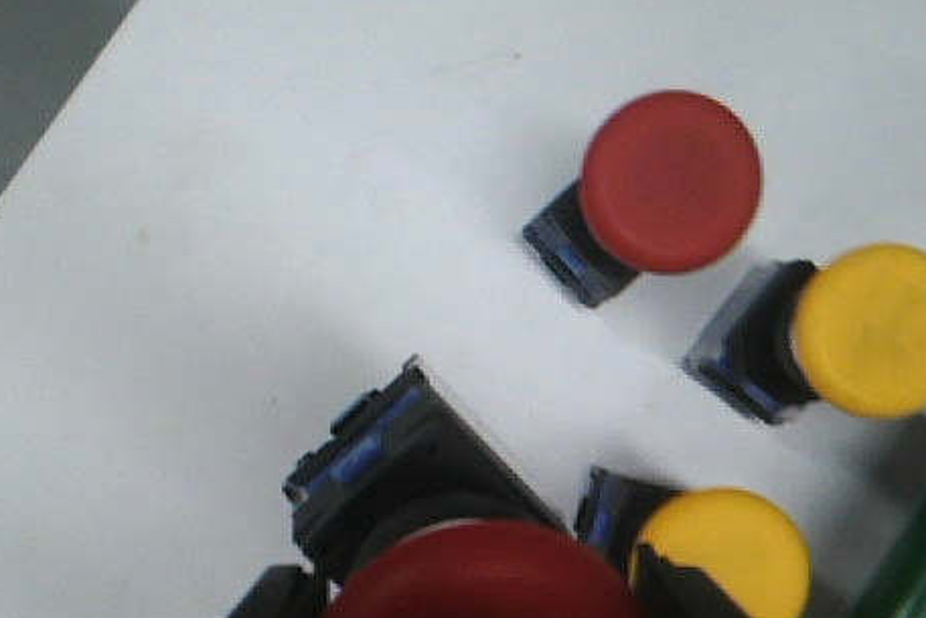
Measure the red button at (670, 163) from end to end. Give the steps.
Actual size ~ 3.7 cm
Opposite edges: (670, 92), (670, 272)
Size in the image = 272 - 92 = 180 px
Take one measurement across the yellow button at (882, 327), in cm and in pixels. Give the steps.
Actual size ~ 3.6 cm
Opposite edges: (882, 244), (882, 416)
Size in the image = 416 - 244 = 172 px
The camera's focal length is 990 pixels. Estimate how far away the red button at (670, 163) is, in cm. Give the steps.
Depth = focal length * actual size / size in the image = 990 * 3.7 / 180 = 20.4 cm
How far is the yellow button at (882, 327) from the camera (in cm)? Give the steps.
Depth = focal length * actual size / size in the image = 990 * 3.6 / 172 = 20.7 cm
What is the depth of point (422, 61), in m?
0.273
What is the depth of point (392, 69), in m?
0.272
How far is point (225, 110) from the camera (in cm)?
26.8
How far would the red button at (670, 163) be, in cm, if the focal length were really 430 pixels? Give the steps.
Depth = focal length * actual size / size in the image = 430 * 3.7 / 180 = 8.8 cm
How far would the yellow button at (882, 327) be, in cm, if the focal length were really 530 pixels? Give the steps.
Depth = focal length * actual size / size in the image = 530 * 3.6 / 172 = 11.1 cm
